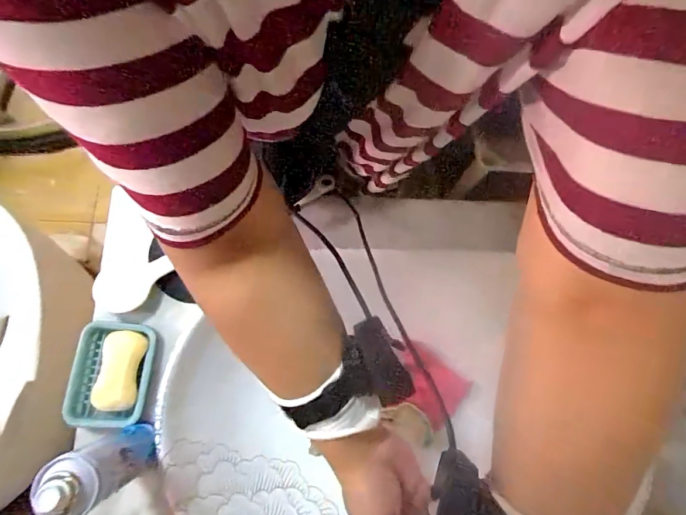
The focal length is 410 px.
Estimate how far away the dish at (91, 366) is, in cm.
49.2
